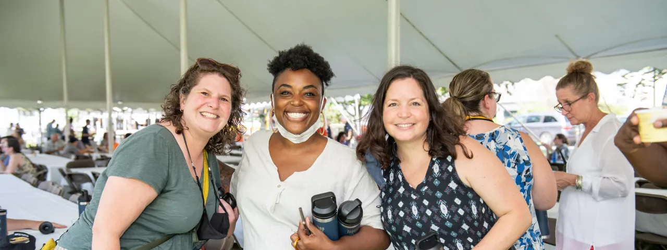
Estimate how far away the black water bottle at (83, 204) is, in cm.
251.2
